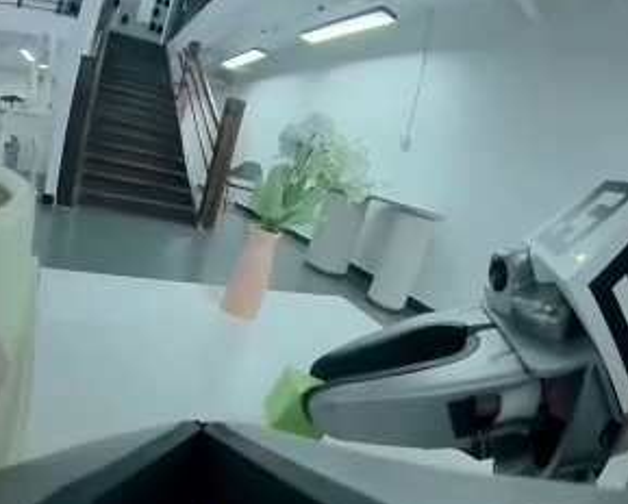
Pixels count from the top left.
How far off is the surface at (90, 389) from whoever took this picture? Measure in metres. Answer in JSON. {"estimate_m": 0.21}
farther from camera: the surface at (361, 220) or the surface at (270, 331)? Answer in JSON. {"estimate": "surface at (361, 220)"}
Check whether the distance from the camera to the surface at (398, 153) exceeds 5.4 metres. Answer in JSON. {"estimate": false}
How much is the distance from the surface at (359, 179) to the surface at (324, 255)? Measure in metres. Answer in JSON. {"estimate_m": 2.47}
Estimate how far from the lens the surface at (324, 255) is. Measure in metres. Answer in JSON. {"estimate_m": 2.89}
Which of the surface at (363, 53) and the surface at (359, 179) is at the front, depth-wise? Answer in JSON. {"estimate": "surface at (359, 179)"}
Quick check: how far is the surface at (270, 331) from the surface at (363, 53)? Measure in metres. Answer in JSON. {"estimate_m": 3.50}
